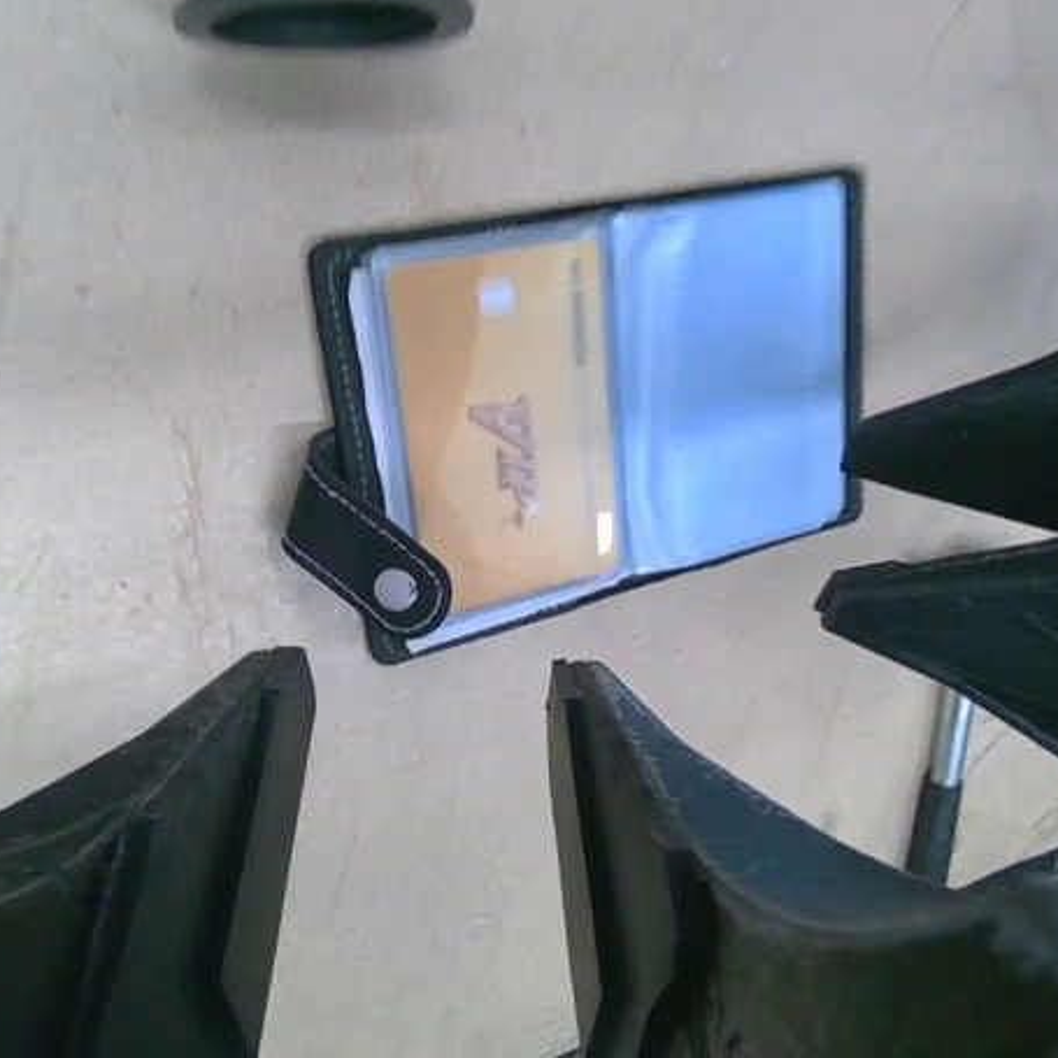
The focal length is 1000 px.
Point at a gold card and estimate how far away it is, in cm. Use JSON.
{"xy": [496, 312], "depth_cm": 23.4}
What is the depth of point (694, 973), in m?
0.060
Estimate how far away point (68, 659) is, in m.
0.219
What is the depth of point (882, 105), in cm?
27.6
